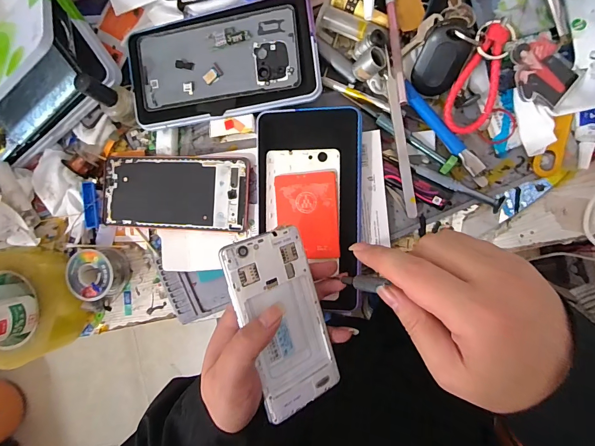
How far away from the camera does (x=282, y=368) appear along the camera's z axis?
10.64 inches

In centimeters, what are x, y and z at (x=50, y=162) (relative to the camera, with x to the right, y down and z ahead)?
(-27.4, -6.7, 38.0)

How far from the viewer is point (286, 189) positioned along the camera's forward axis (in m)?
0.33

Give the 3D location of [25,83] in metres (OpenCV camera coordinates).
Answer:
(-0.267, -0.137, 0.336)

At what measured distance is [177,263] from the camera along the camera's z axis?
14.27 inches

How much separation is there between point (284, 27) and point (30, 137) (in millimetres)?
289

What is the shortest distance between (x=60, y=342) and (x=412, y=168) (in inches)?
16.13

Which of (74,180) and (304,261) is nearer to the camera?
(304,261)

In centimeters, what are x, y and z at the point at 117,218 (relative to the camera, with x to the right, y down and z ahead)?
(-19.3, -0.5, 36.7)

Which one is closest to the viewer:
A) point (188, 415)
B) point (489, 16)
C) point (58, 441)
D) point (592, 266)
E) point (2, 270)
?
point (188, 415)

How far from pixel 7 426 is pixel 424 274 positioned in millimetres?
1611

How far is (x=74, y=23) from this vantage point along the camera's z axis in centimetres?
32.7

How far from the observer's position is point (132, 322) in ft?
1.25

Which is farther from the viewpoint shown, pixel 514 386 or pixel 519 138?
pixel 519 138

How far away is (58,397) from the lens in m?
1.26

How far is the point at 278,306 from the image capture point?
25.4cm

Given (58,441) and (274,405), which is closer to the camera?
(274,405)

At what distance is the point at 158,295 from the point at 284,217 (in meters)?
0.17

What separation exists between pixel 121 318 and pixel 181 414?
171 mm

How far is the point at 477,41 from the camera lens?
0.28m

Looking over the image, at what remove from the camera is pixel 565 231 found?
31.2cm

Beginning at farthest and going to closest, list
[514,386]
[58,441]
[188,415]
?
[58,441]
[188,415]
[514,386]

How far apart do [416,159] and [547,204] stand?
12.5cm
